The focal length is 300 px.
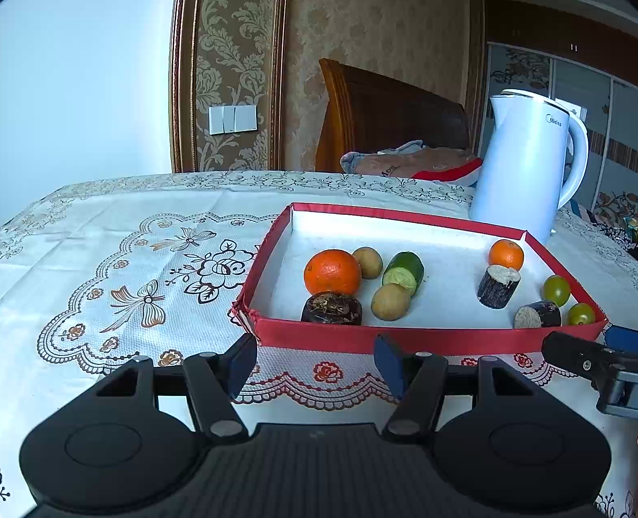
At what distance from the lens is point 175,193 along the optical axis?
1.534 feet

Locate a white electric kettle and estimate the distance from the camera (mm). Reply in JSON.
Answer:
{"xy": [525, 171], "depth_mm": 352}

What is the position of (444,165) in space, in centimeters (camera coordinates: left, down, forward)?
(-60.7, -45.7, 134.0)

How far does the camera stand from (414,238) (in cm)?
34.9

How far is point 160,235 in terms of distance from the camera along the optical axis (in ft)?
1.098

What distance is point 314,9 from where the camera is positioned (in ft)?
3.050

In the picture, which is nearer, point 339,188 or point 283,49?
point 339,188

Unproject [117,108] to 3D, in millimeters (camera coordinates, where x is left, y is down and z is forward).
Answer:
(567, -432, 639)

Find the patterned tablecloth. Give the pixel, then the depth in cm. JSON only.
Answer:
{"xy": [136, 260], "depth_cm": 28.2}

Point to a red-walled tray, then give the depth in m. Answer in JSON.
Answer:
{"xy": [431, 339], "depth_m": 0.182}

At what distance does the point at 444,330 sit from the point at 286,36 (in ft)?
3.773

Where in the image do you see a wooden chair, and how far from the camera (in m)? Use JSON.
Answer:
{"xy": [384, 119], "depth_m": 1.342}

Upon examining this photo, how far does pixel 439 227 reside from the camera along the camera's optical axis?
0.344 m

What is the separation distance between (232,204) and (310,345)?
0.989 ft

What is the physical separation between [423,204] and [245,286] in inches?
14.87

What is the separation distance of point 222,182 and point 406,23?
5.490 ft

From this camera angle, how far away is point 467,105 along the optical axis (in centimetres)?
234.2

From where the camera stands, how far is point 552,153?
0.326 meters

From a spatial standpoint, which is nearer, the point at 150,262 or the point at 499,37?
the point at 150,262

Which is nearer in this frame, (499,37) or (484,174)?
(484,174)

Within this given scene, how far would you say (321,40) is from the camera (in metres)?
1.027
